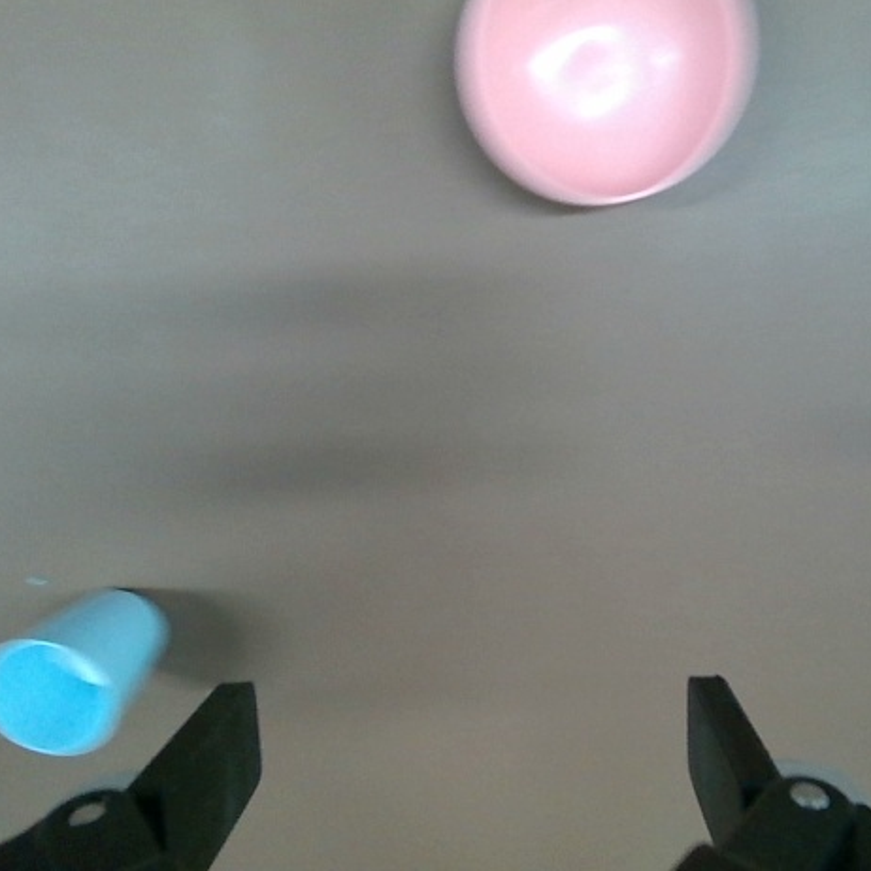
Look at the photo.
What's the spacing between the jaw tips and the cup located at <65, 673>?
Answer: Close to 40 cm.
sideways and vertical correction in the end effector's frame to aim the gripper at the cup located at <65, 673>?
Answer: You'd move 27 cm left and 13 cm down.
